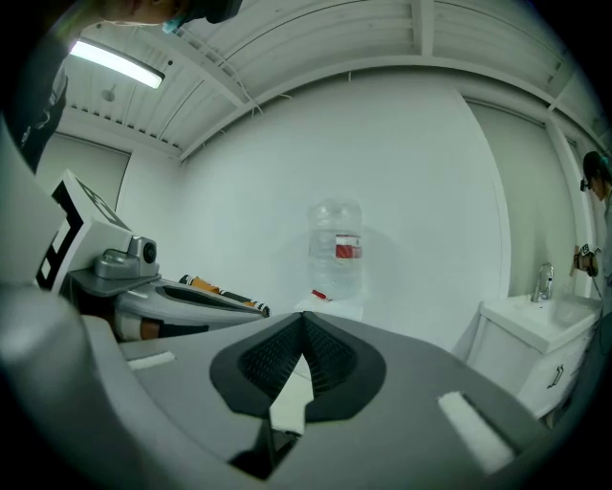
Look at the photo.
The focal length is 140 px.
the point at [247, 219] camera depth: 126 cm.
deeper object, the point at [326, 117] vs the point at [313, 222]: The point at [326, 117].
measured distance the point at [326, 117] to the point at [247, 219]: 114 cm.
the point at [185, 166] depth: 220 cm.
less depth (the point at [427, 186] vs the point at [182, 262]): The point at [427, 186].
sensor-to-point at [249, 260] distance: 120 cm.
